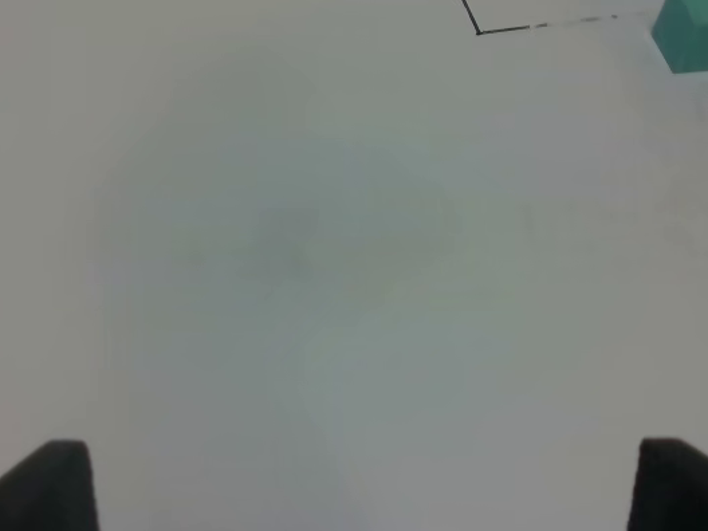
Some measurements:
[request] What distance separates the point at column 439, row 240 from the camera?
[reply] 44.0cm.
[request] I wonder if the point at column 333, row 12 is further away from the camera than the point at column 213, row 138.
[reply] yep
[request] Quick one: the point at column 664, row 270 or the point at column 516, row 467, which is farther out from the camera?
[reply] I'd go with the point at column 664, row 270.
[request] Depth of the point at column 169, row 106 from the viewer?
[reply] 48.4cm.
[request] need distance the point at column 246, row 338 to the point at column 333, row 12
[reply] About 25.8cm, straight-line.
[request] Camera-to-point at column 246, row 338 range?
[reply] That's 39.6cm.
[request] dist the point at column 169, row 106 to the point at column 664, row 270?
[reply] My estimate is 29.6cm.
